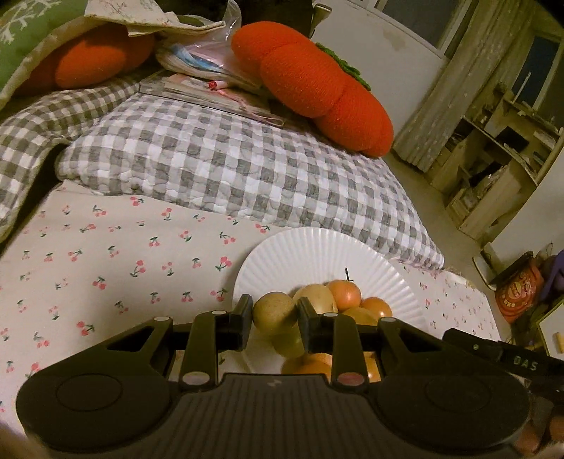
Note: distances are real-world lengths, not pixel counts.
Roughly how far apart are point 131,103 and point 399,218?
43.1 cm

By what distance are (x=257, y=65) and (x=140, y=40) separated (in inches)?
9.24

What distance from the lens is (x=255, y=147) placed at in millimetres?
312

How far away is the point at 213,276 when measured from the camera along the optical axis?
0.247 m

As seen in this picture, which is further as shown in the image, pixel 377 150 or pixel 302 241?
pixel 377 150

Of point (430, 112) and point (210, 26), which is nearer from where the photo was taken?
point (210, 26)

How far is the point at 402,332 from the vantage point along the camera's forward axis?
8.4cm

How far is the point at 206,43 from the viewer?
38.5 cm

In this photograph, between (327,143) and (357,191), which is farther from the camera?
(327,143)

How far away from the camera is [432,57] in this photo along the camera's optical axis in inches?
57.54

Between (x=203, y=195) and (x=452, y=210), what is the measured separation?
6.498 ft

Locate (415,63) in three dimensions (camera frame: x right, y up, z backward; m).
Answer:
(1.160, 1.459, -1.544)

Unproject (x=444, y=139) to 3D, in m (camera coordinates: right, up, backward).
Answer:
(1.419, 0.850, -1.726)

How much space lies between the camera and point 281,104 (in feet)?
1.404

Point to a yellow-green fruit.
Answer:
[275,312]

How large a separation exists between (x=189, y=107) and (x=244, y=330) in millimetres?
334

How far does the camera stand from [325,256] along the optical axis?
10.84 inches

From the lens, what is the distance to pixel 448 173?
1.838 metres
